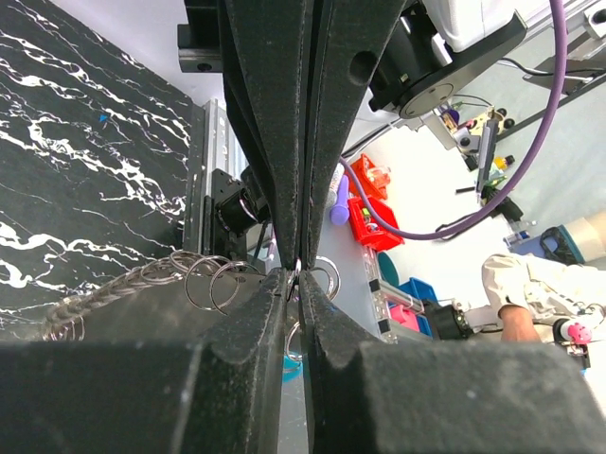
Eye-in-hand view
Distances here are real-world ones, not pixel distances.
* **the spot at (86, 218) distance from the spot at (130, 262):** 7 centimetres
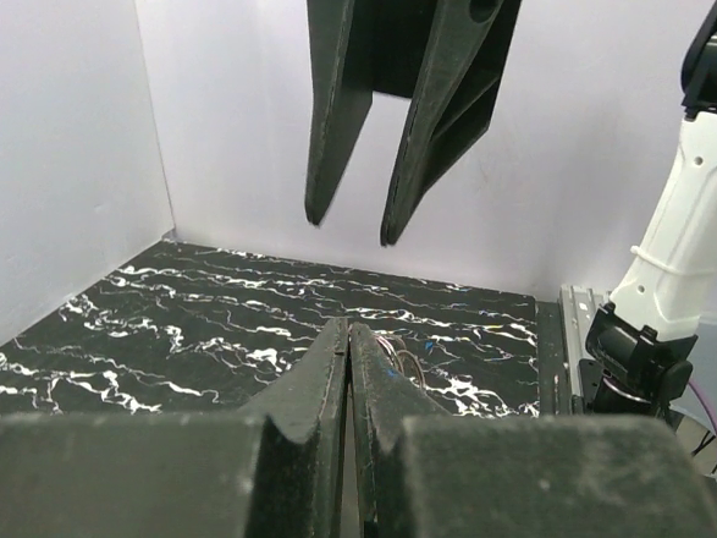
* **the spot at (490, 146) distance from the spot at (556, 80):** 12 centimetres
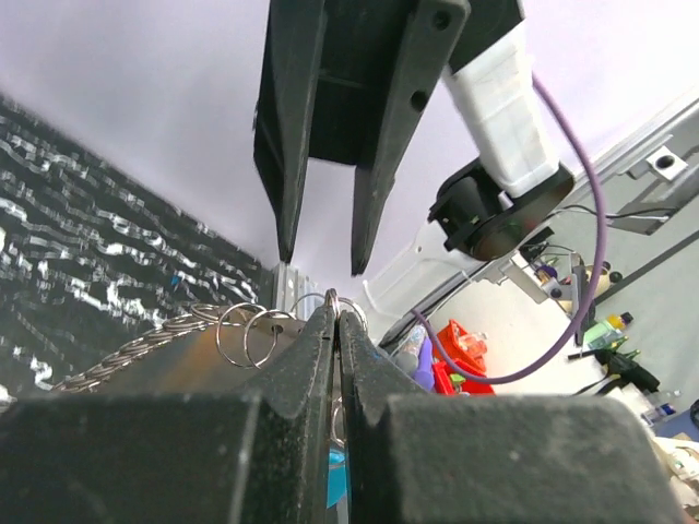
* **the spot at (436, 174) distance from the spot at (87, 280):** 58 centimetres
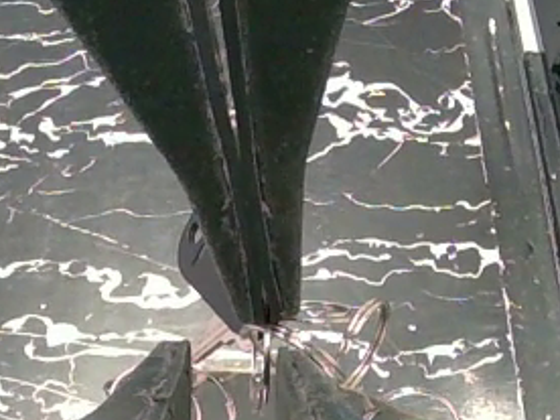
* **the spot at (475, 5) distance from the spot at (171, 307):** 32 centimetres
